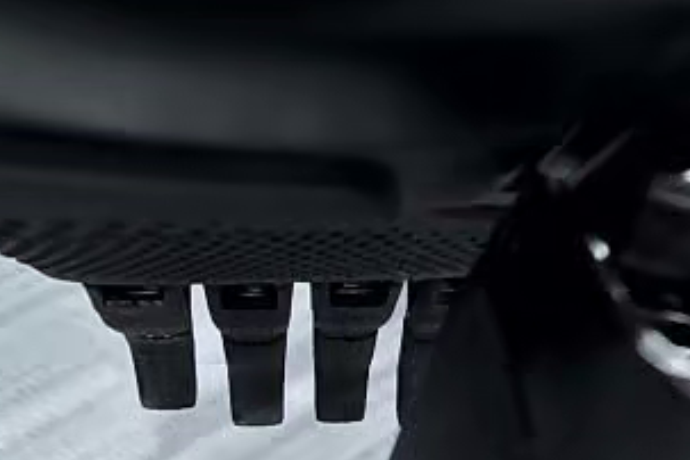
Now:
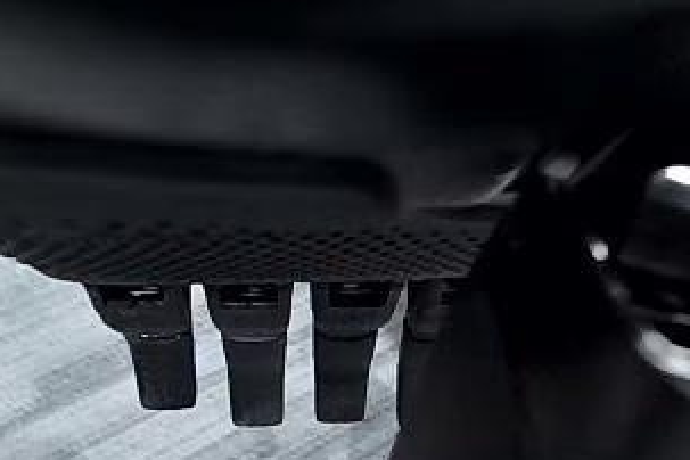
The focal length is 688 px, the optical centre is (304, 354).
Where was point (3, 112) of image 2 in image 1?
on the gripper
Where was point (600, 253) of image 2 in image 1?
on the gripper
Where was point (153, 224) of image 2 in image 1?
on the gripper
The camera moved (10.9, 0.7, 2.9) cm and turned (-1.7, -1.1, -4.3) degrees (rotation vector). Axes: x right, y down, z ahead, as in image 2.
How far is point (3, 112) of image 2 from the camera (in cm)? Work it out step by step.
In image 1: it moves with the camera, so can't triangulate
Depth by eye ≈ 5.6 cm
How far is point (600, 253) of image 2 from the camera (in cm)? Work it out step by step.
In image 1: it moves with the camera, so can't triangulate
Depth by eye ≈ 5.5 cm
